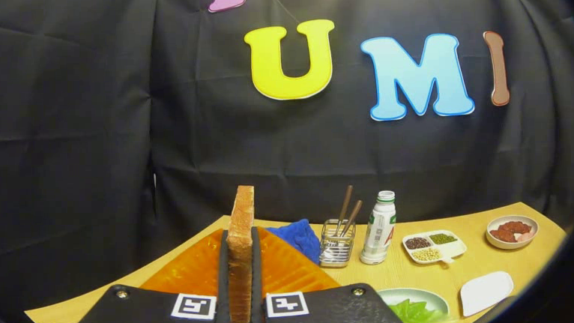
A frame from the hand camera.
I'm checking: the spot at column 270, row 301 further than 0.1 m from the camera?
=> No.
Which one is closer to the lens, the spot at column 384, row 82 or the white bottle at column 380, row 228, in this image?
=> white bottle at column 380, row 228
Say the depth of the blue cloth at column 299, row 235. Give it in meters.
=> 0.546
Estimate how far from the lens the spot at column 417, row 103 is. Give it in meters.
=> 0.630
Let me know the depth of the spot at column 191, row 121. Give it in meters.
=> 0.810
